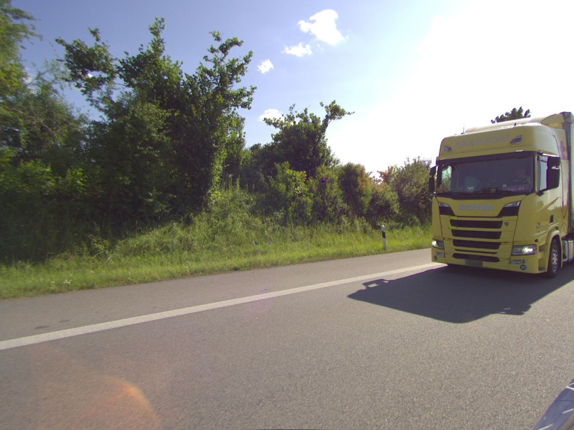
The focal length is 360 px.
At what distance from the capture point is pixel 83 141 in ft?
35.6

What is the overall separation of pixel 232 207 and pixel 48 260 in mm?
7456

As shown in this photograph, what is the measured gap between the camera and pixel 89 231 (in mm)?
10848

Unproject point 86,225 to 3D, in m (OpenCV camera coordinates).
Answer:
(-6.01, 0.32, 10.78)

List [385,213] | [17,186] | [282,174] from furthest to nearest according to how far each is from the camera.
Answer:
[385,213]
[282,174]
[17,186]

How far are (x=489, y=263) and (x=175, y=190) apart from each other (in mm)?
10356

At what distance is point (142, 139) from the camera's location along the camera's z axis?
10.9 m

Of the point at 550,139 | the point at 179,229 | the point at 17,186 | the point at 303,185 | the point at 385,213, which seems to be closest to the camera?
the point at 550,139

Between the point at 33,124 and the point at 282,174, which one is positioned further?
the point at 282,174

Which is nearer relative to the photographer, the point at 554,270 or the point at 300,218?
the point at 554,270

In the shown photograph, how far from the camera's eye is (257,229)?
1445 centimetres

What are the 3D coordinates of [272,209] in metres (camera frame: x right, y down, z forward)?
(-0.64, -0.23, 16.01)

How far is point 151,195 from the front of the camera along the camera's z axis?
11388mm

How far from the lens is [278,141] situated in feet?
76.4

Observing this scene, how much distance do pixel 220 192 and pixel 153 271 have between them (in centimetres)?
784

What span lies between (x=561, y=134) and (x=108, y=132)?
12.0 metres

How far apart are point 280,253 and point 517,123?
7827 mm

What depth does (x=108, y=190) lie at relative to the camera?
10704 millimetres

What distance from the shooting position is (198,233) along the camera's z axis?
12.6 meters

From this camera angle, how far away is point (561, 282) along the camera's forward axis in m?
7.45

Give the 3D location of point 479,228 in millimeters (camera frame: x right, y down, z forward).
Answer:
(4594, 299, 8455)

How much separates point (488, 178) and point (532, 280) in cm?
353

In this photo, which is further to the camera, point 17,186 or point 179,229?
point 179,229
